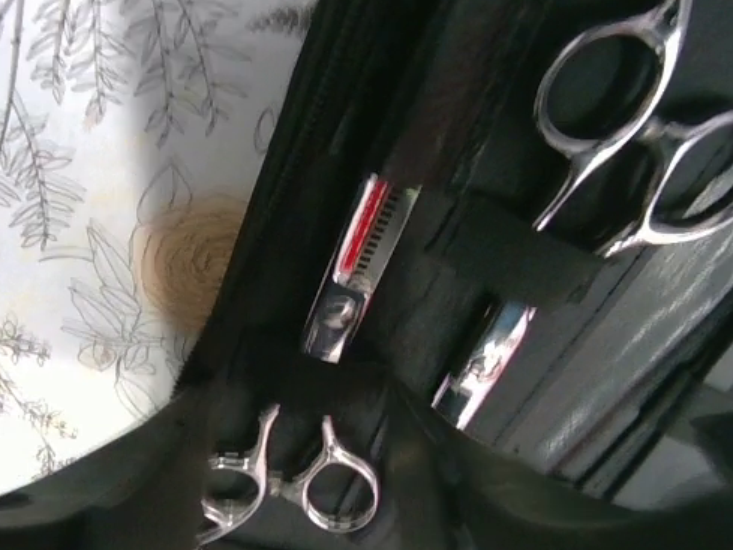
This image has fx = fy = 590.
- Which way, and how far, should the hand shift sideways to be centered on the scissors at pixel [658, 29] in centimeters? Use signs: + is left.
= -6.4
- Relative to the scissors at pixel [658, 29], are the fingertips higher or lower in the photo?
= lower
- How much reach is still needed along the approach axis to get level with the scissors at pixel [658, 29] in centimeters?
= 2.3
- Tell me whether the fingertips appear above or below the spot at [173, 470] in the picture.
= above
